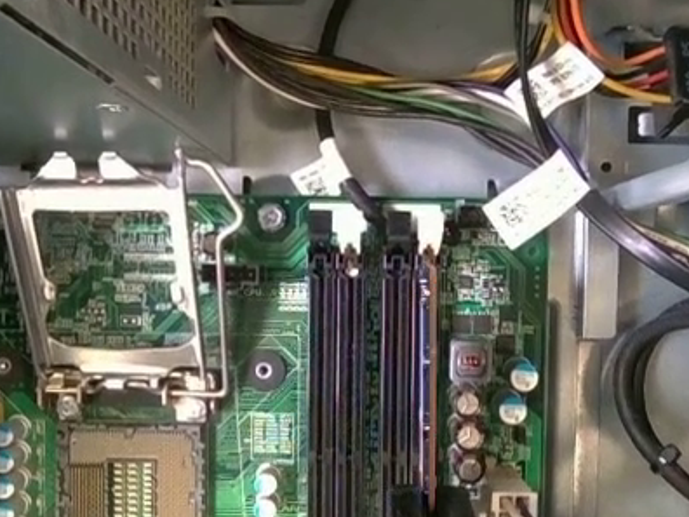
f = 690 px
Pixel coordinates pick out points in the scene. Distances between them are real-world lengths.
**Now find how far point 437,122 is from point 362,427. Roughly is fine.**
The estimated distance from point 437,122 to point 362,427 is 91 mm.

**Could you estimate how far point 406,28 is from the camera? Roughly is fine.**
Point 406,28 appears at a camera distance of 206 mm.

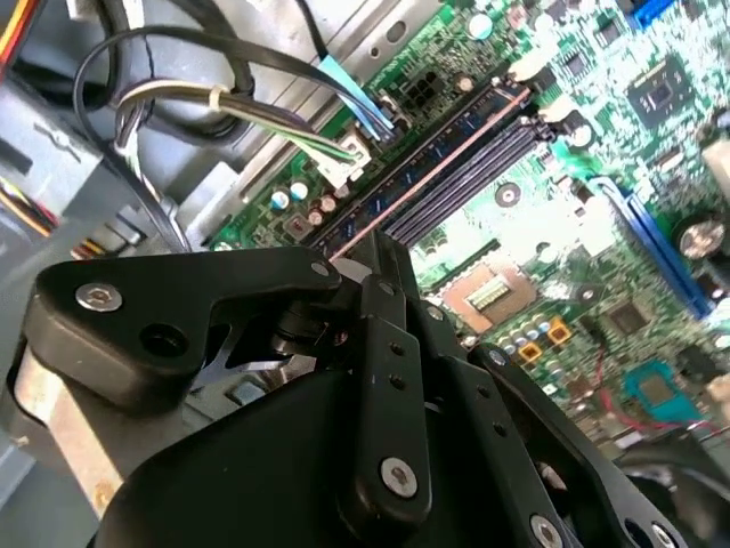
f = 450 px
**Now find how far point 453,482 is from point 94,403. Roughly is fine.**
The estimated distance from point 453,482 to point 94,403 is 56 mm.

**Could you estimate how far point 453,482 is from the camera? Roughly is fine.**
Point 453,482 appears at a camera distance of 74 mm.

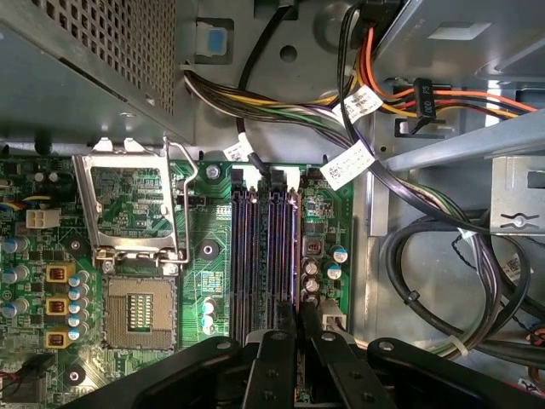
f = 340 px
**Now find how far point 263,85 is from point 459,69. Roughly is fine.**
The estimated distance from point 263,85 to point 459,69 is 103 mm.

**Could you estimate how far point 509,76 is from the camera? Roughly is fine.**
Point 509,76 appears at a camera distance of 174 mm.

